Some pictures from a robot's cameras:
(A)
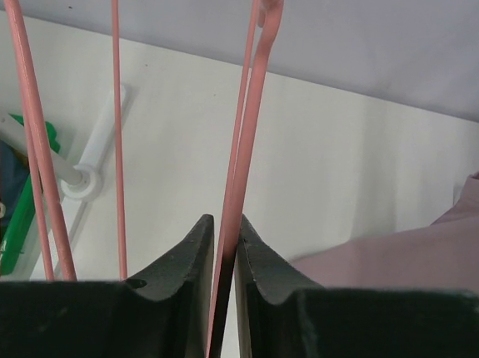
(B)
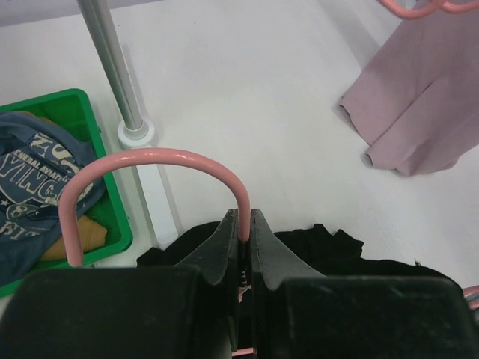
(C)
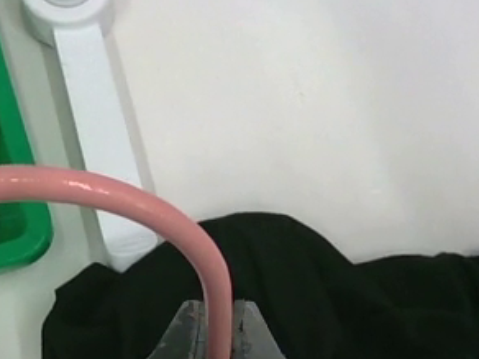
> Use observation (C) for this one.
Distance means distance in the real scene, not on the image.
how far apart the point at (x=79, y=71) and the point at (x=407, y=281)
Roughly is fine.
0.23 metres
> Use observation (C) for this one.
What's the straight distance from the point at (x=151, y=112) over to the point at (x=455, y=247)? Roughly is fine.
0.21 metres
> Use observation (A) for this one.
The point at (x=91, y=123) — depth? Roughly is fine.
0.56 metres
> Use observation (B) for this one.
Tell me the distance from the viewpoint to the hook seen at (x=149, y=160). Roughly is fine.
0.09 metres
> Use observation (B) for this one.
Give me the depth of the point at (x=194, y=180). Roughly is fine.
0.45 metres
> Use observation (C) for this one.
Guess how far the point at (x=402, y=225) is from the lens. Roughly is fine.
0.40 metres
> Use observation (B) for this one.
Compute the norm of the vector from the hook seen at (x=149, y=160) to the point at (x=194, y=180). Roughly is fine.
0.36 metres
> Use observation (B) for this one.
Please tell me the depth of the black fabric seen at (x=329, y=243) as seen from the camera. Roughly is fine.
0.40 metres
